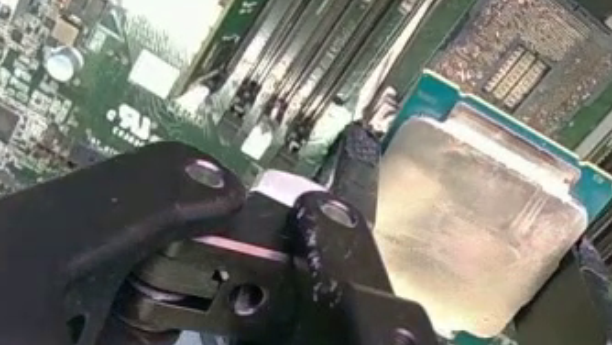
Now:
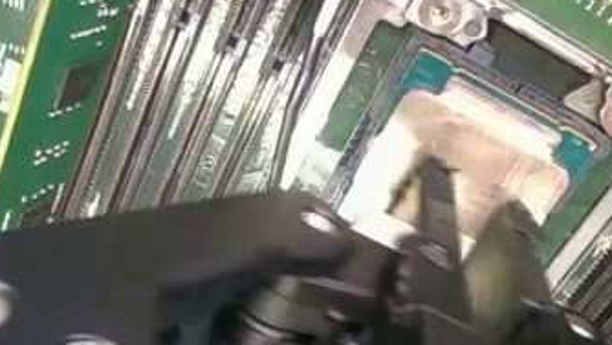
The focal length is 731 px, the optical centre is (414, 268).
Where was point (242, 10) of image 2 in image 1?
out of view
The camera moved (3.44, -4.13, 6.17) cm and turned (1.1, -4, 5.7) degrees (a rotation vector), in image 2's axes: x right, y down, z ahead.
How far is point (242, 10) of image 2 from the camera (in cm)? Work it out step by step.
Same point in image 1: out of view, so can't triangulate
Estimated depth ≈ 14.8 cm
